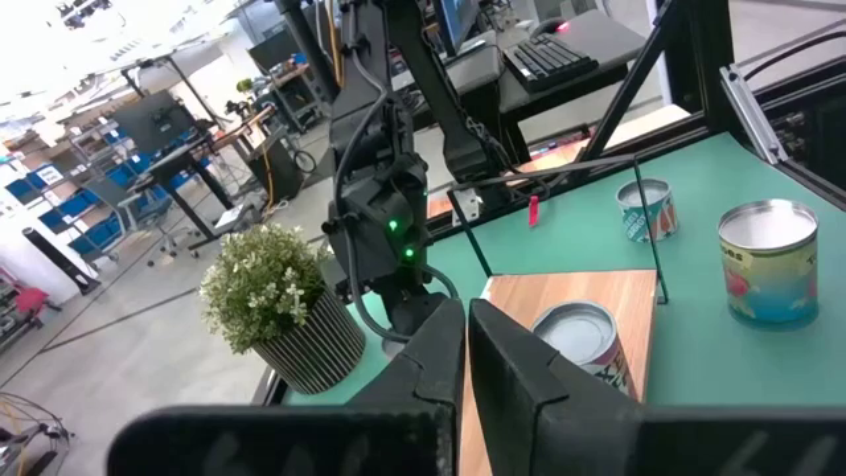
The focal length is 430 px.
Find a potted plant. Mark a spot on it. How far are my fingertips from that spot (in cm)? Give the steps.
Where the fingertips would meet: at (466, 317), depth ≈ 11.0 cm
Potted plant: at (278, 316), depth ≈ 52.3 cm
Forward = object depth - fingertip depth = 52.3 - 11.0 = 41.3 cm
Right of the fingertips ≈ -19.2 cm
Down from the fingertips ≈ 7.2 cm
Total distance = sqrt(forward^2 + right^2 + down^2) = sqrt(41.3^2 + (-19.2)^2 + 7.2^2) = 46.1 cm
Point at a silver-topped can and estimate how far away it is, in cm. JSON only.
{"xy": [656, 187], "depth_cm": 52.6}
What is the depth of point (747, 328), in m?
0.391
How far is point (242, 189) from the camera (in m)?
4.766
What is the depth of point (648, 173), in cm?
64.4
